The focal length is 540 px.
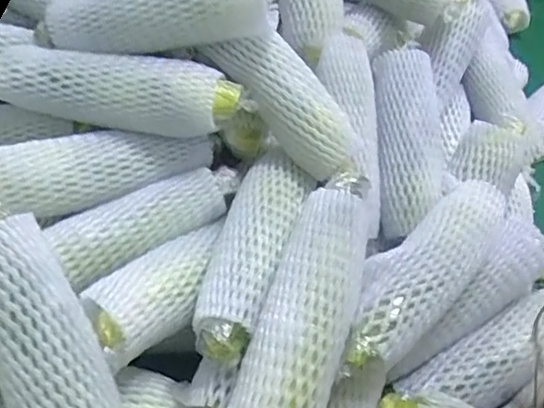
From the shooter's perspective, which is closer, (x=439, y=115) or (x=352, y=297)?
(x=352, y=297)

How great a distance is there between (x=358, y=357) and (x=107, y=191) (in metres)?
0.266

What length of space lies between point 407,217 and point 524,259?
11.6 cm

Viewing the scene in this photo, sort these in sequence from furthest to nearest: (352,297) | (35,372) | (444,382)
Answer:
(444,382)
(352,297)
(35,372)

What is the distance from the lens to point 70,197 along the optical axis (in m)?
0.490

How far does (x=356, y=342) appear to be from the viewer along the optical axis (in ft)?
1.368

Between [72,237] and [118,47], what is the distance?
0.182 meters

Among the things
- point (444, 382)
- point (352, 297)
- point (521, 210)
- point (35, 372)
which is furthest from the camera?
point (521, 210)

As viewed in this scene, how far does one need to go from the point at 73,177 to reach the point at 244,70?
182 millimetres

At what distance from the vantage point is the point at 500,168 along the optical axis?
557 millimetres

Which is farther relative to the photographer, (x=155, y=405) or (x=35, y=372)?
(x=155, y=405)

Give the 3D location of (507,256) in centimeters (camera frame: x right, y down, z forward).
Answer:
(22.3, 5.0, 50.4)

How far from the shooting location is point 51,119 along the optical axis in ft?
1.762

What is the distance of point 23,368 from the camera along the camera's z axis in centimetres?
38.8

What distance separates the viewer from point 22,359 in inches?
15.25

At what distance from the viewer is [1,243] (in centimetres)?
39.1

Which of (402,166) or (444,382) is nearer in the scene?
(444,382)

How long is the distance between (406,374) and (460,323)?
2.71 inches

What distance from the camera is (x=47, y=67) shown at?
1.654 ft

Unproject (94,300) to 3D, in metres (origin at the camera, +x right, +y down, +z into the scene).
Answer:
(-0.134, 0.073, 0.429)

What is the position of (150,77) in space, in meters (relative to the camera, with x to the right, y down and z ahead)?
(-0.110, -0.115, 0.494)

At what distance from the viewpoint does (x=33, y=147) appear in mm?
483

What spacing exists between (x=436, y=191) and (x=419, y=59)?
0.148 m
